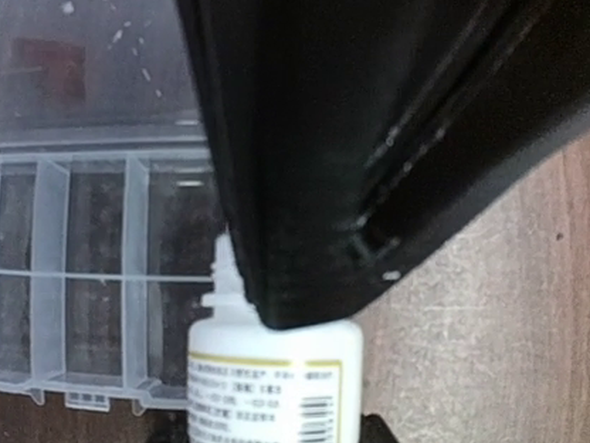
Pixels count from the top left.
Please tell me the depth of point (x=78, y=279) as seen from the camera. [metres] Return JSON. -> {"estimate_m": 0.126}
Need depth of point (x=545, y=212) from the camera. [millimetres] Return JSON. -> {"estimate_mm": 137}
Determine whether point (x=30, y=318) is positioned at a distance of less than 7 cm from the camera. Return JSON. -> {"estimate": false}
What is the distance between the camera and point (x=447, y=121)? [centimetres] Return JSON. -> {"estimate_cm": 5.0}
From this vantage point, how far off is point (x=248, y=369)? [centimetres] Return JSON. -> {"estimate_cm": 7.5}
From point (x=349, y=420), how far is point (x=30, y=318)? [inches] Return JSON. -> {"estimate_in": 3.8}
